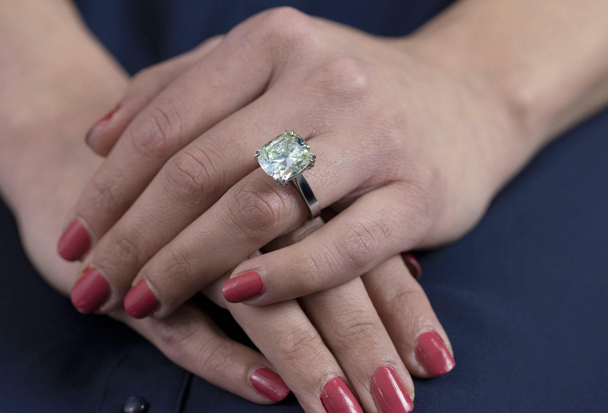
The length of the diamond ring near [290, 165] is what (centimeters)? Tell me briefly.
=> The overall length of the diamond ring near [290, 165] works out to 2.6 cm.
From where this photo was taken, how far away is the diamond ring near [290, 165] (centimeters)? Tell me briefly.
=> The diamond ring near [290, 165] is at a depth of 18.0 cm.
